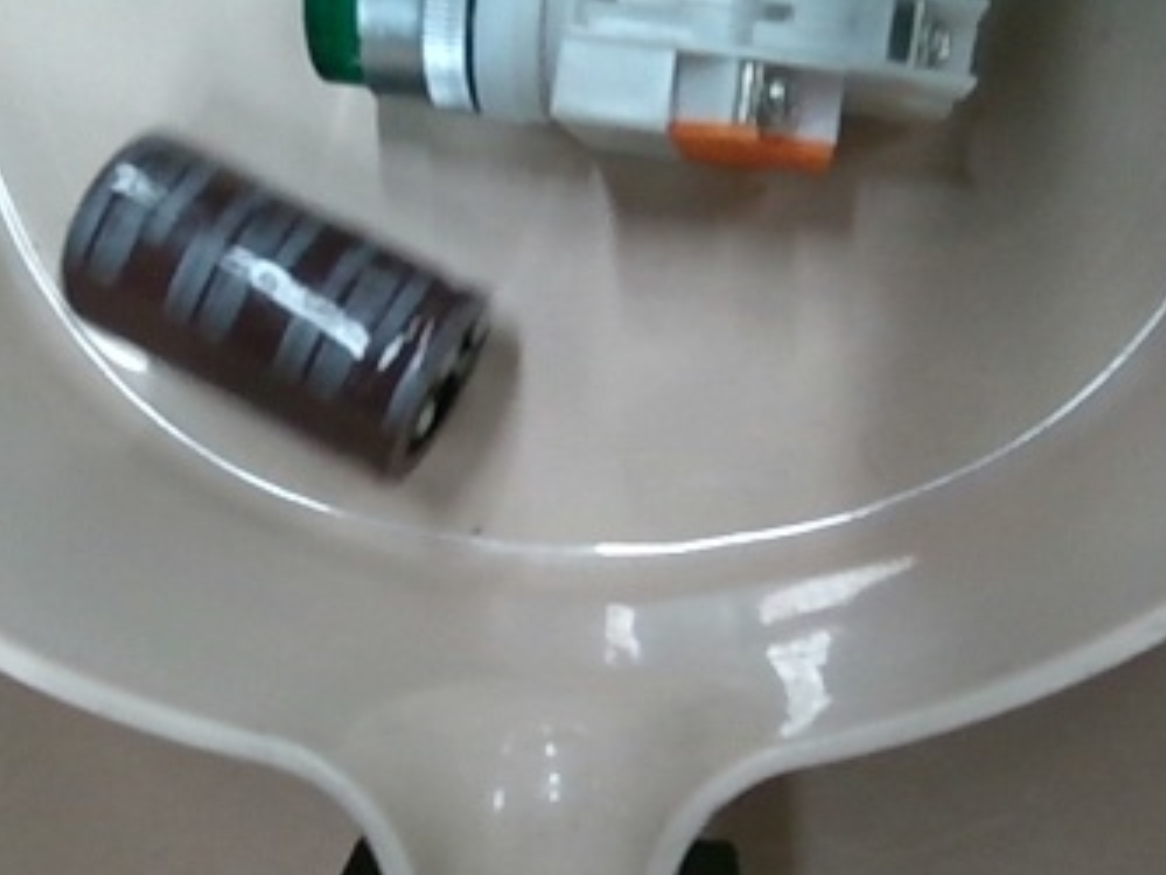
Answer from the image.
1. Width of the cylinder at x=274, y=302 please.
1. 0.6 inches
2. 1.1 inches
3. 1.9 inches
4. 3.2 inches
2
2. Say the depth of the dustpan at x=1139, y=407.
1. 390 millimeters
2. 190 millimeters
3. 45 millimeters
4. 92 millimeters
2
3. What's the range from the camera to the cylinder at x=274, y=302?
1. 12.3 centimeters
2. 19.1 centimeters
2
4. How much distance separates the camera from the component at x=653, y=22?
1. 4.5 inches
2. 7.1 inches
2
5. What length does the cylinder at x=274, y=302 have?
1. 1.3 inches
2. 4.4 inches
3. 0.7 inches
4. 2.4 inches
4
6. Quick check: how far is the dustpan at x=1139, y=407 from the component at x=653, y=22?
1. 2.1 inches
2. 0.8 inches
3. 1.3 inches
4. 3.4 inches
4
